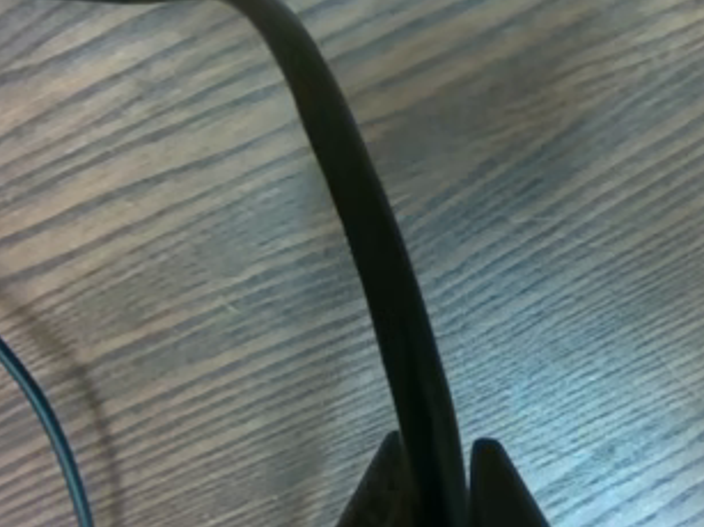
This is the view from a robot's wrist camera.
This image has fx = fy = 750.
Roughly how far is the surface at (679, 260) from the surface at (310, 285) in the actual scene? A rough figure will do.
10 centimeters
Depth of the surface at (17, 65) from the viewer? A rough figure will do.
19 centimeters
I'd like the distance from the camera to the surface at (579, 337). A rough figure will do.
20 centimeters
